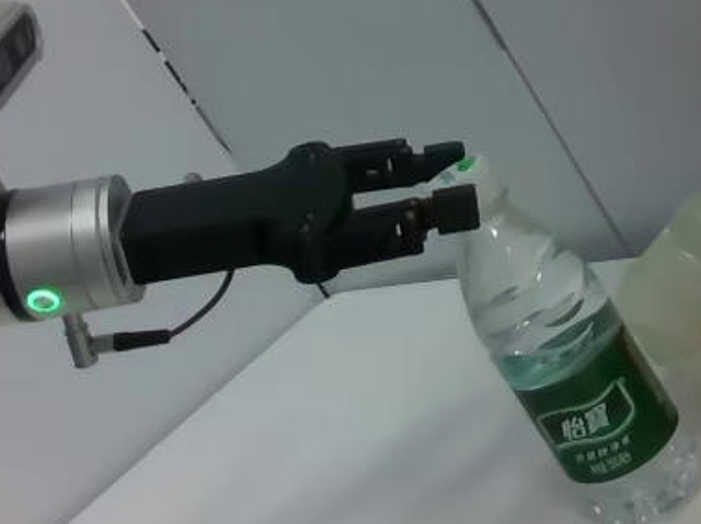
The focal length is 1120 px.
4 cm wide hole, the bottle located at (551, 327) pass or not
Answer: no
